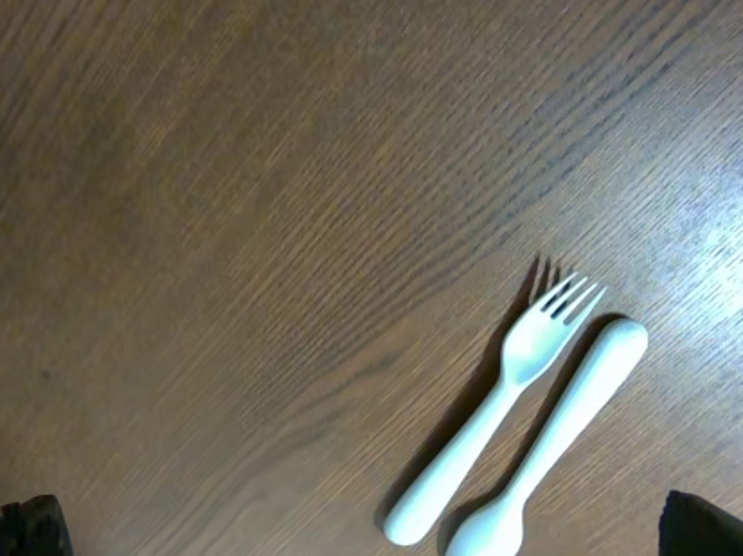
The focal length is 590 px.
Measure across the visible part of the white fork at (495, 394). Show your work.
Real span ≈ 15.5 cm
Edge pixels: (389, 537), (582, 279)
Apparent span = √((582 - 389)² + (537 - 279)²) = 322 px
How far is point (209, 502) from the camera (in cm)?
29.3
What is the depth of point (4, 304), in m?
0.256
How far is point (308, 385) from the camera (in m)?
0.270
